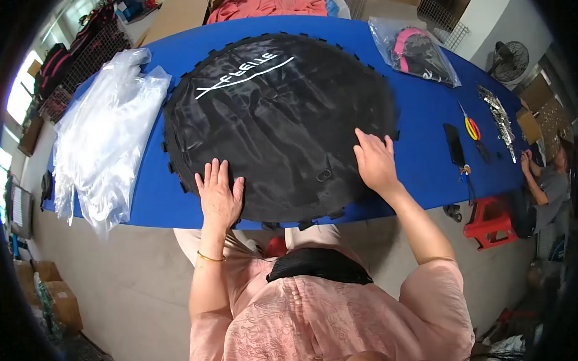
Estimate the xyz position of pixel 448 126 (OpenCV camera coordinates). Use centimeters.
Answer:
(58.9, -19.9, 50.7)

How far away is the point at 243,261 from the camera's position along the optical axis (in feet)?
1.708

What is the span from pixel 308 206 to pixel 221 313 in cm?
31.8

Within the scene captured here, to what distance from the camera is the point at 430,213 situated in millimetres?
1136

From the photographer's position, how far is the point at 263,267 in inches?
20.44

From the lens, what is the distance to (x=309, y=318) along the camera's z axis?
0.223 metres

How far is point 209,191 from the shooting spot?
1.338ft

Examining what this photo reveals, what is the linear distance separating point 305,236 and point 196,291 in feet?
1.210

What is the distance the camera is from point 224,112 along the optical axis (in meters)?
0.529

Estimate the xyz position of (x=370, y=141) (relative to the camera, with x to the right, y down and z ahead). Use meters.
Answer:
(0.201, -0.095, 0.436)

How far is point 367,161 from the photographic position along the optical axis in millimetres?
408

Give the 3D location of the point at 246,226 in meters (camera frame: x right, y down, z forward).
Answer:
(-0.098, 0.107, 0.427)

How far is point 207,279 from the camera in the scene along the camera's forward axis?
331 millimetres

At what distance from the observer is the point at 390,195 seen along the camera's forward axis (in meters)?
0.375

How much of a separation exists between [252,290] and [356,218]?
1.077 ft

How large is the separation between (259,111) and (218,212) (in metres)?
0.313
